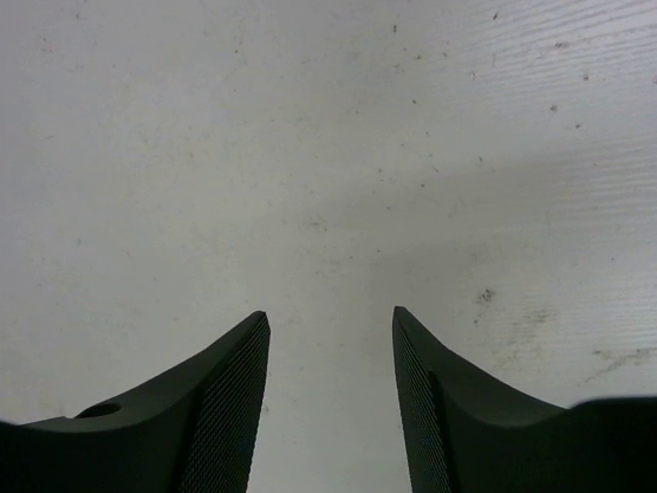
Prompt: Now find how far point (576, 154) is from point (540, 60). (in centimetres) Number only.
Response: 5.0

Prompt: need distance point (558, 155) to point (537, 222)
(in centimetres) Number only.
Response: 3.7

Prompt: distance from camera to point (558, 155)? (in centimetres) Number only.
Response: 23.7

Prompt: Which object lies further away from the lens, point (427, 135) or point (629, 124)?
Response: point (427, 135)

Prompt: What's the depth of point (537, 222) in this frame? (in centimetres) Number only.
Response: 24.9

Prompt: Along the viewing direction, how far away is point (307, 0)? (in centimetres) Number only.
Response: 26.7

